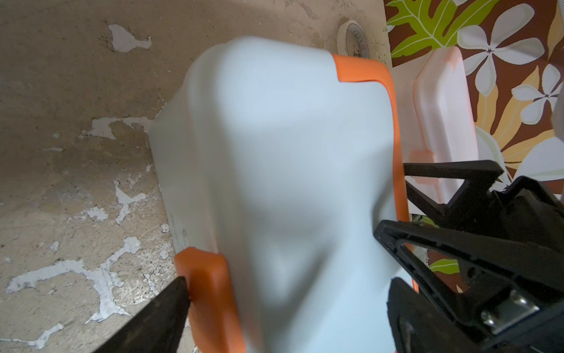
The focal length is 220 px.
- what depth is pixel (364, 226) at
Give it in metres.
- roughly 0.133 metres
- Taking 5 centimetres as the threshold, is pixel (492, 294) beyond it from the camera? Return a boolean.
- true
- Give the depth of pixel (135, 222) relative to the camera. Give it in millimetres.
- roughly 190 millimetres
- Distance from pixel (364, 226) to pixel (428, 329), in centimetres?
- roughly 6.5 centimetres
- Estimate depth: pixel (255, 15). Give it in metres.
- roughly 0.266 metres
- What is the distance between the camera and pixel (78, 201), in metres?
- roughly 0.168 metres
